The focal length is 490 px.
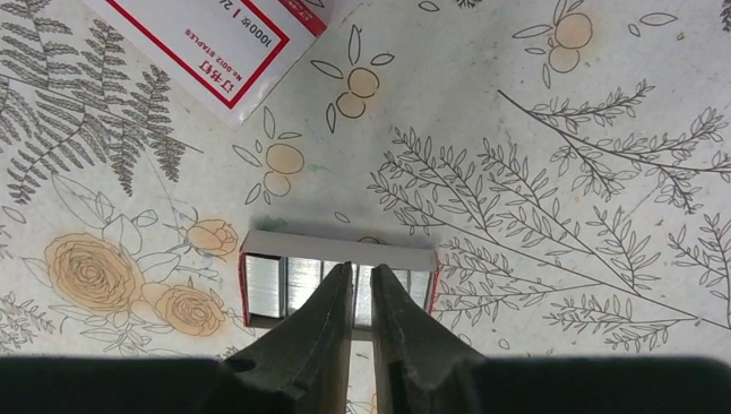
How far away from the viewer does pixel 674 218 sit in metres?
0.161

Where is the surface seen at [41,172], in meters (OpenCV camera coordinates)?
(-0.116, -0.012, 0.174)

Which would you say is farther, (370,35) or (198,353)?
(198,353)

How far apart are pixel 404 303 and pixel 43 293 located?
0.173m

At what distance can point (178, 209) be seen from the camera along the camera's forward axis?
6.94 inches

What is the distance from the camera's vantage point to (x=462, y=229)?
170 millimetres

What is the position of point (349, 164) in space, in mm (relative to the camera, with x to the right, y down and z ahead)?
(-5, -14, 162)

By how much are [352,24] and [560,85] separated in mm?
63

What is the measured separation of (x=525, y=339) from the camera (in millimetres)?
192

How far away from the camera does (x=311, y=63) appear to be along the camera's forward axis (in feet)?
0.483

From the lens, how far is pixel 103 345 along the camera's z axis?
0.214 m

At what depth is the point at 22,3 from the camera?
5.74 inches

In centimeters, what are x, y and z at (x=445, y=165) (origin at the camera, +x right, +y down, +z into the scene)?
(2.6, -1.3, 15.9)

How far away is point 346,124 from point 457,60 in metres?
0.039

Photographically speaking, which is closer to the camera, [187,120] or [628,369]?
[628,369]

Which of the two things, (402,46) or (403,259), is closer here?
(402,46)

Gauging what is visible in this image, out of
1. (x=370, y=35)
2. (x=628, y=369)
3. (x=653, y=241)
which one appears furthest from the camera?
(x=653, y=241)

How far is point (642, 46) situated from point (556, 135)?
0.107ft

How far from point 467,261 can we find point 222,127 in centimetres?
9.7

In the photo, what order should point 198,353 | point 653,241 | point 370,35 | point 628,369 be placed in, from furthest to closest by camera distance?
point 198,353 > point 653,241 > point 370,35 > point 628,369

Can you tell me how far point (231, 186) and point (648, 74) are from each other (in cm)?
13.5

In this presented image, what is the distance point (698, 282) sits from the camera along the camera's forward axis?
0.565 feet

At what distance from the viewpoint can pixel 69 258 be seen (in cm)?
19.2
